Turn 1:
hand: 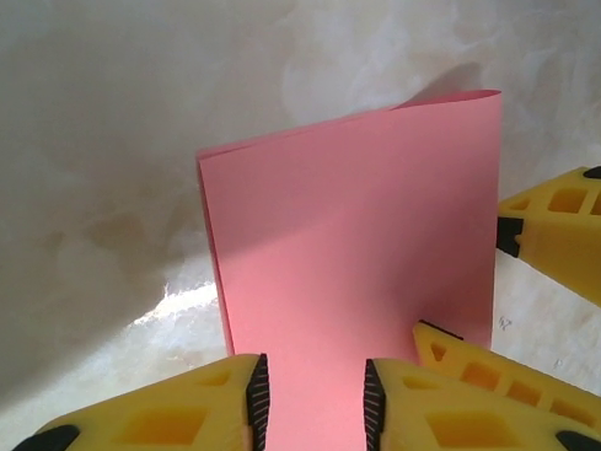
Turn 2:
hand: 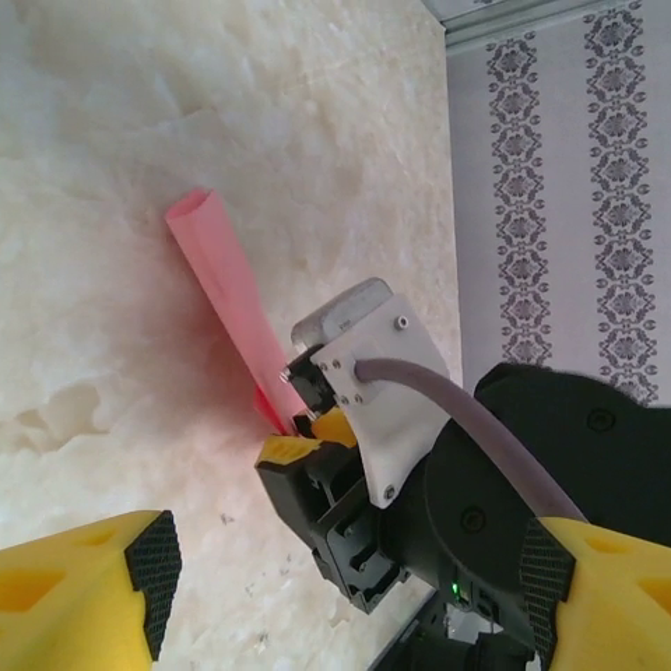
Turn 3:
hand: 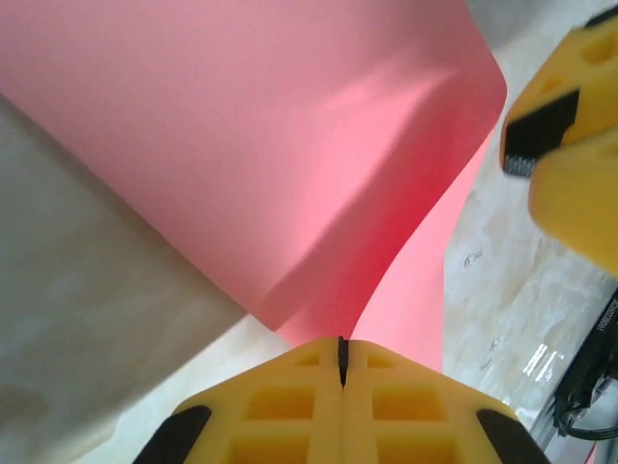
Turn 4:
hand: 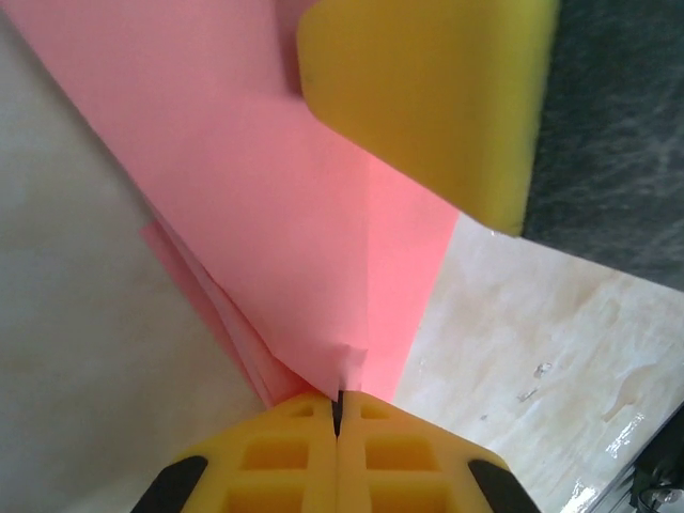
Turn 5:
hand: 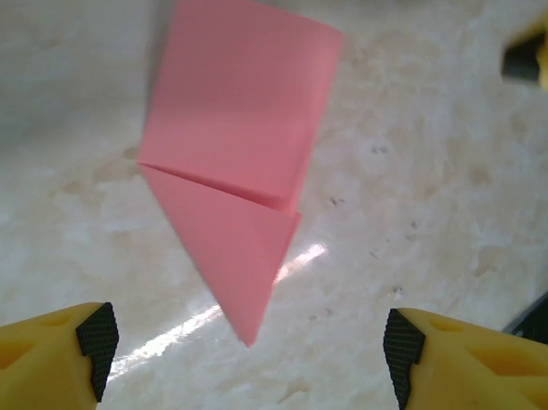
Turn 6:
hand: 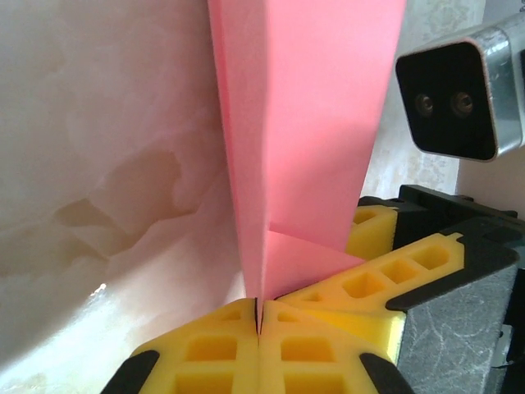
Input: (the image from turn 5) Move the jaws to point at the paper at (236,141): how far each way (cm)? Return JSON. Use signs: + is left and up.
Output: {"left_cm": 0.9, "up_cm": 0.6}
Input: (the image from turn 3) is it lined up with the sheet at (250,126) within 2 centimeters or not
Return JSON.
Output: {"result": false}
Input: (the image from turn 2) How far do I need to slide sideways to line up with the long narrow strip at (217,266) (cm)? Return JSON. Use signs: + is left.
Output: {"left_cm": 7.9}
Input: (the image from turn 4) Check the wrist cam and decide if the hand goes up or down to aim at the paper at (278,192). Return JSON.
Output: {"result": "up"}
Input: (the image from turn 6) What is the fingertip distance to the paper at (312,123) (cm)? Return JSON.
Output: {"result_cm": 6.3}
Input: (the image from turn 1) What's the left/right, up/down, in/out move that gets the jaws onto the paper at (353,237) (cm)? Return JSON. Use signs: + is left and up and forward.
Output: {"left_cm": -1.0, "up_cm": 0.5, "forward_cm": 4.7}
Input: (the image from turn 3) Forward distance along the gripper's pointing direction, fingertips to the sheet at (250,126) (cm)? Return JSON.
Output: {"result_cm": 1.9}
